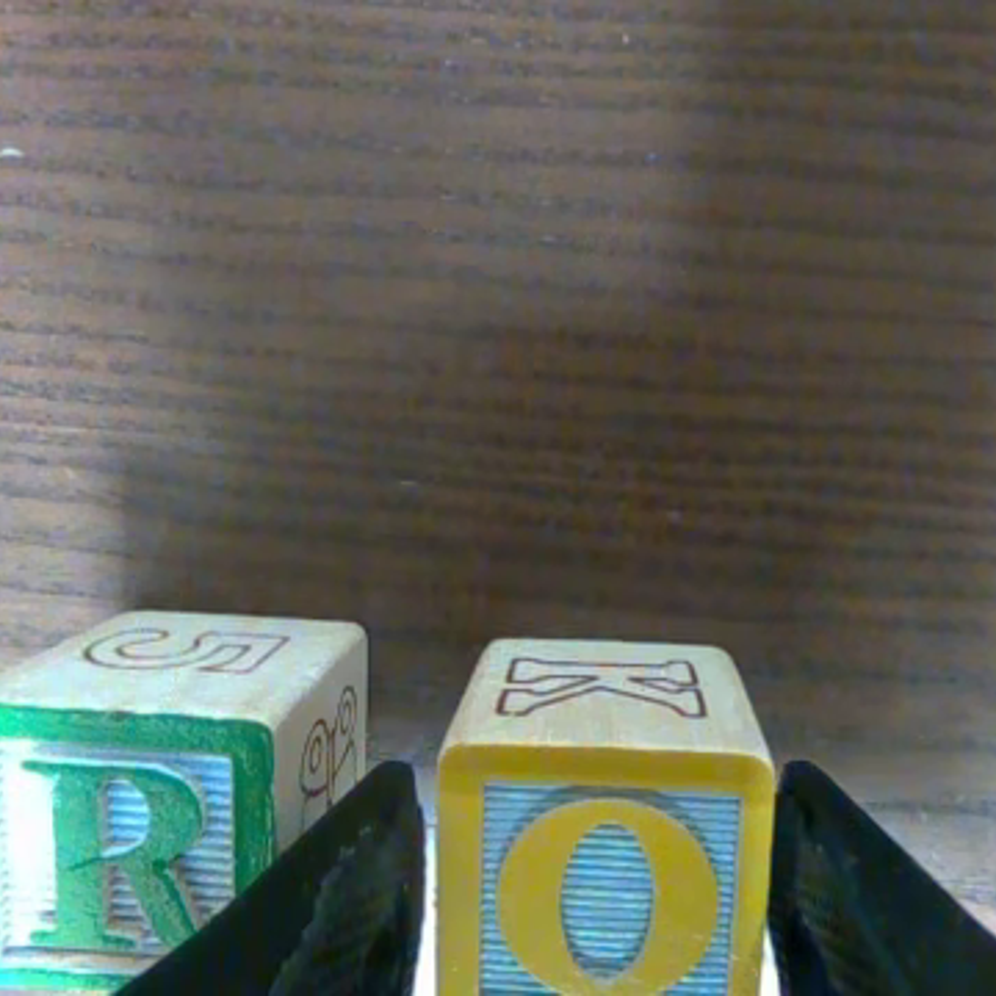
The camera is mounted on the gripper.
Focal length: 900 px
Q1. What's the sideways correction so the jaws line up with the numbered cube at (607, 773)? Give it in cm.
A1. Right 0.3 centimeters

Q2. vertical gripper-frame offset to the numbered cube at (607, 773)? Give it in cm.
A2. Up 1.7 centimeters

